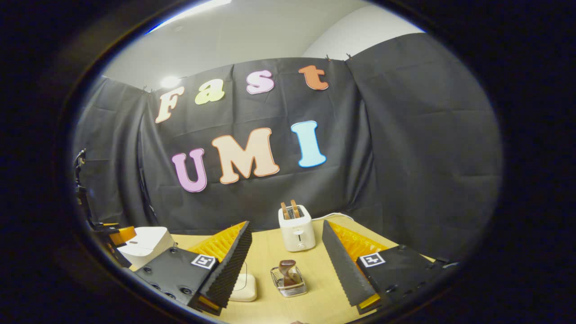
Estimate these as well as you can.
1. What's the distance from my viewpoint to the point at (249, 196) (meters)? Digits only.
0.815
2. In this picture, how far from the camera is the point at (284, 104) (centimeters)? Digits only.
86.3
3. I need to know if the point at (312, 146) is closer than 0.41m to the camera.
no
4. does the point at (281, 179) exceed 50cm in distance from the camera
yes
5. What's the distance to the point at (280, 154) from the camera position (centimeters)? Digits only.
84.1
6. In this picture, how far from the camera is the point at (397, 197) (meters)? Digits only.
0.690
